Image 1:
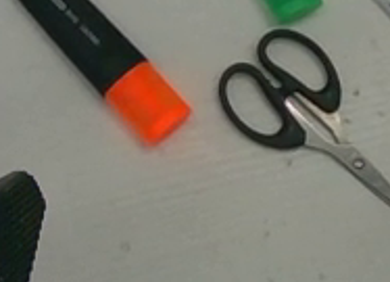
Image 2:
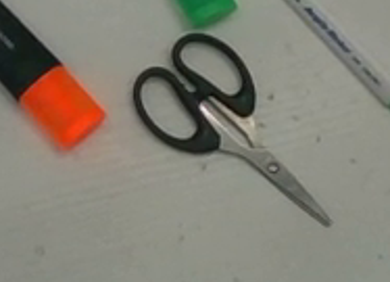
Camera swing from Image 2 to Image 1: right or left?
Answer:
Left
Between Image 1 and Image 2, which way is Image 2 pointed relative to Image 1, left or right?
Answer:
Right
